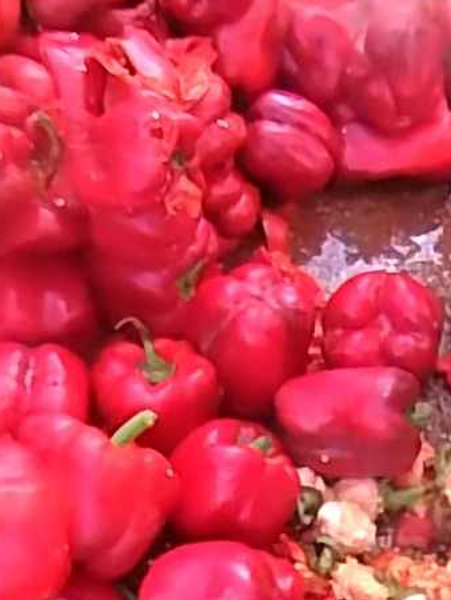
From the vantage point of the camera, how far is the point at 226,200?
68.0cm

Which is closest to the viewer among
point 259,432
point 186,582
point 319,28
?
point 186,582

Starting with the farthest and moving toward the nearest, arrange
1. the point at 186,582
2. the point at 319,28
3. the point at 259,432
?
the point at 319,28 → the point at 259,432 → the point at 186,582

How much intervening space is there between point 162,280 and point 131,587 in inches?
8.63

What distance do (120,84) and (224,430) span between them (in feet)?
0.830

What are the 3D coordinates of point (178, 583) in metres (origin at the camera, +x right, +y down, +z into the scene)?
(-0.026, 0.160, 0.459)

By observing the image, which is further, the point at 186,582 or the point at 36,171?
the point at 36,171

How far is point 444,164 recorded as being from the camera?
0.725m

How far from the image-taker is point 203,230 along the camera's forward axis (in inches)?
25.68

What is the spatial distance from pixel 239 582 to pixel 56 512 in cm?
11.1

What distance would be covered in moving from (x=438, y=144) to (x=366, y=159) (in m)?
0.068

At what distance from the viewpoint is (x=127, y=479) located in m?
0.474

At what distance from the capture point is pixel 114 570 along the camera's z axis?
47.7 cm

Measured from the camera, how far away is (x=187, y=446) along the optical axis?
527 millimetres

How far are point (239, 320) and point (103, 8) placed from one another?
0.272 metres

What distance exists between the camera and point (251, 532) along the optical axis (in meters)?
0.521

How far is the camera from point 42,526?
41.3 cm

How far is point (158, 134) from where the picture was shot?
527 mm

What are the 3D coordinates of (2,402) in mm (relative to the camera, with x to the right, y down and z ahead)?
(-142, 67, 542)

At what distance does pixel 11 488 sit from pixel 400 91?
46.1cm

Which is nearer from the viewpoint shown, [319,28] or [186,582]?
[186,582]

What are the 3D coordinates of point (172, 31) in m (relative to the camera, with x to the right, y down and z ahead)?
(-0.040, -0.216, 0.695)
